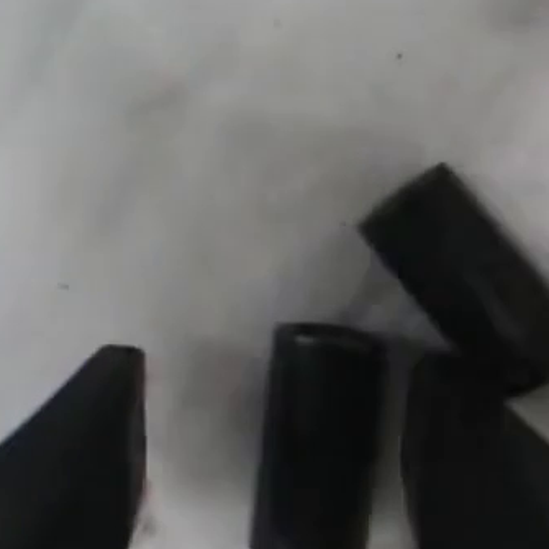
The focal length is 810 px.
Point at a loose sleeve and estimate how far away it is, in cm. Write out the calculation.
Pixel: (313, 464)
Opposite edges: (261, 446), (376, 459)
Span in the image = sqrt((376 - 261)**2 + (459 - 446)**2) = 116 px
True span ~ 1.7 cm
Depth = focal length * true span / span in the image = 810 * 1.7 / 116 = 11.9 cm
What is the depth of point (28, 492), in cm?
7.8
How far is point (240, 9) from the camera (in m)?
0.14
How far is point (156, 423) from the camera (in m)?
0.13
